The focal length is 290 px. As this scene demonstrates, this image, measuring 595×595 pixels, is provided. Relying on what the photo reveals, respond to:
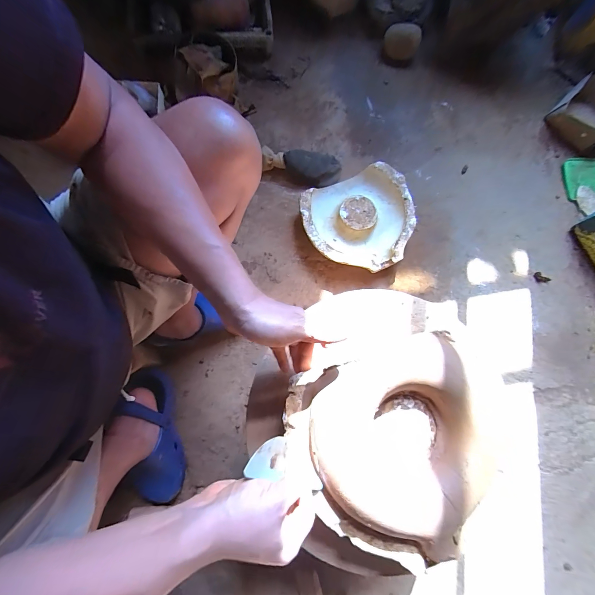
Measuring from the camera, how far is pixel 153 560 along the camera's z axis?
249mm

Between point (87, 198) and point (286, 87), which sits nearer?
point (87, 198)

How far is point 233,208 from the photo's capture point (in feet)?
1.330

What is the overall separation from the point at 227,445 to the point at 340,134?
35.08 inches

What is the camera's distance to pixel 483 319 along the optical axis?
2.522 ft

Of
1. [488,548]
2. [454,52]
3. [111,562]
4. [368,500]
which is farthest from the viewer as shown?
[454,52]

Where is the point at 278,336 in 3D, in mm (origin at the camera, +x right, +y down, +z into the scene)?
(-19, 39, 297)

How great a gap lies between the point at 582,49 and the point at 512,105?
0.285 m

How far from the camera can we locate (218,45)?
790 millimetres

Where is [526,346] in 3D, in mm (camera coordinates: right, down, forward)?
(597, 127, 764)

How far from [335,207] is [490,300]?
19.01 inches

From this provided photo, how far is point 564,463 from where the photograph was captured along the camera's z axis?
0.710 meters

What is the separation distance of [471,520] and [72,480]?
820 mm

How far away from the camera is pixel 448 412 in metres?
0.364

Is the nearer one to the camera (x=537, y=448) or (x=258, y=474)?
(x=258, y=474)

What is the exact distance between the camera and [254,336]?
11.88 inches

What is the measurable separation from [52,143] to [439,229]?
825 mm

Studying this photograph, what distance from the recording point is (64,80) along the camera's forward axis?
0.213m

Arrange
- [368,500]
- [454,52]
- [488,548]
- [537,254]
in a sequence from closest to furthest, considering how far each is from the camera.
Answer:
[368,500]
[488,548]
[537,254]
[454,52]

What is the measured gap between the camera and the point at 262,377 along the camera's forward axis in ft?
1.465

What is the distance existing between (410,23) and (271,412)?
1124 millimetres

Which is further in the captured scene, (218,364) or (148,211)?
(218,364)

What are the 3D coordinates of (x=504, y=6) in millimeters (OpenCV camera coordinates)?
(564, -794, 798)
